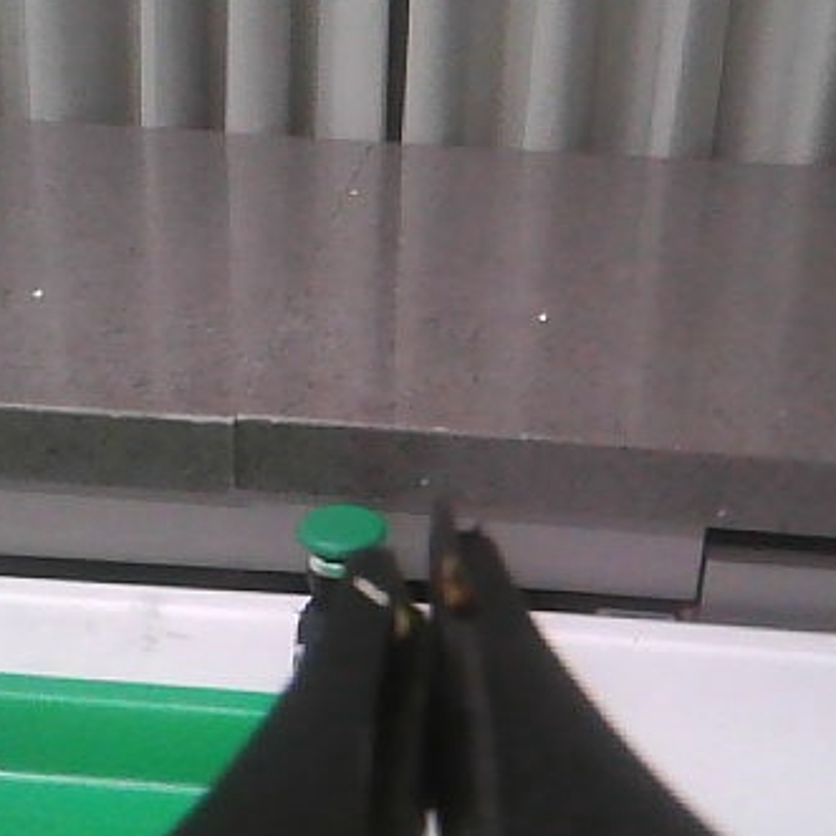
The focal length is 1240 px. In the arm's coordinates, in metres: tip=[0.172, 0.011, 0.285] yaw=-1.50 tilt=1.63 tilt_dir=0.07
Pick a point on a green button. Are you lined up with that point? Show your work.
Green button: pixel (334, 531)
Going straight down, the gripper lands: below the image
Error right in the image ≈ -0.034 m
Error up in the image ≈ 0.373 m
Image right, in the arm's axes = (cos(yaw), sin(yaw)) = (cos(-1.50), sin(-1.50)) = (0.071, -0.997)
Image up, in the arm's axes = (-sin(yaw), cos(yaw)) = (0.997, 0.071)
Move = error right × image right + error up × image up = -0.034 × (0.071, -0.997) + 0.373 × (0.997, 0.071) = (0.369, 0.060) m
Goal = tip + move = (0.172, 0.011) + (0.369, 0.060) = (0.541, 0.071) m
Distance to move = √(0.369² + 0.060²) = 0.374 m
Lined up (within 0.02 m)? 0.374 ≥ 0.02, so no
